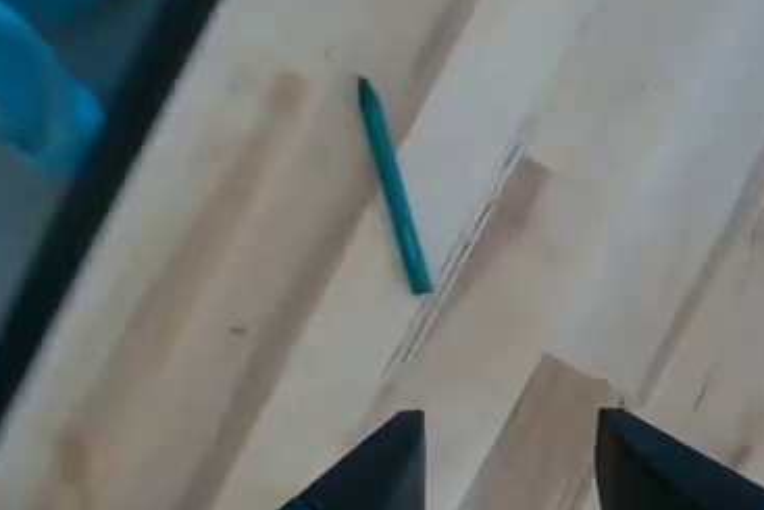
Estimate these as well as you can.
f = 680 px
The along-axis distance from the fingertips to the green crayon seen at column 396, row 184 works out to 18 centimetres.
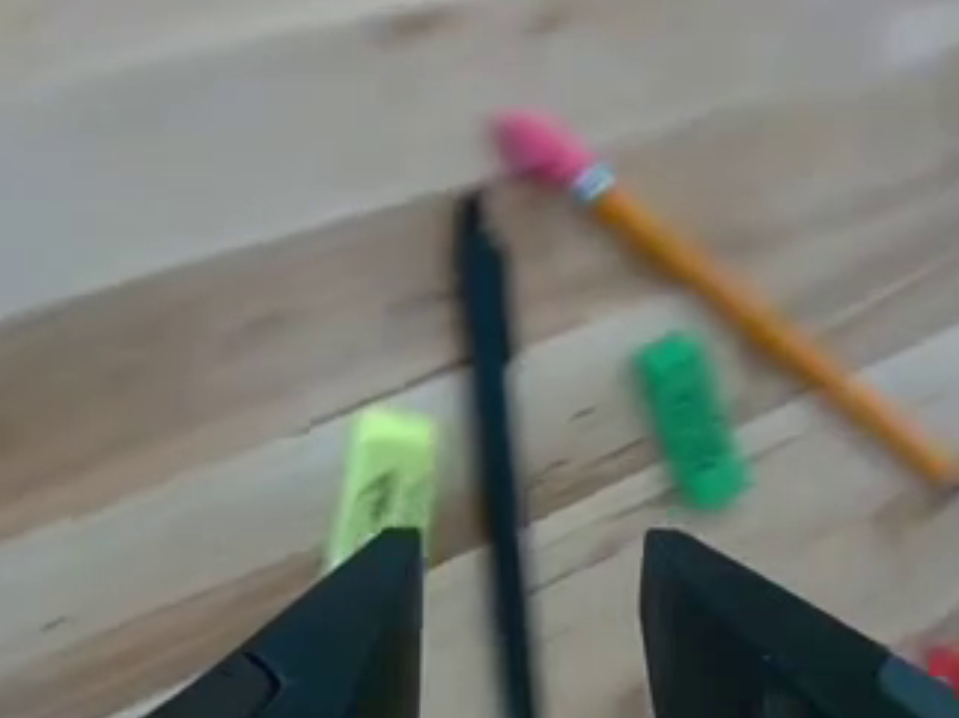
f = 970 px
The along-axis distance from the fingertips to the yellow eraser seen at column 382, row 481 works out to 12 centimetres.
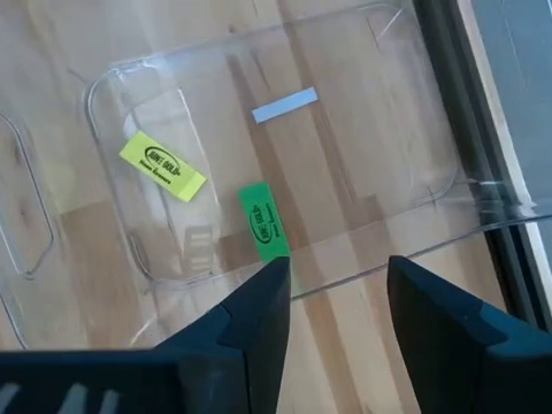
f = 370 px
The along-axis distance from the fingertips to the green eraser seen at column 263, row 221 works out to 13 centimetres.
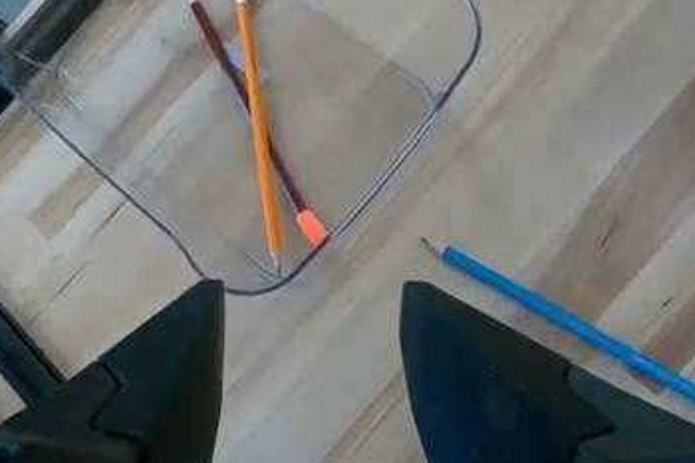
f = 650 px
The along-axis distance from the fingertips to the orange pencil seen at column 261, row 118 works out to 29 centimetres.
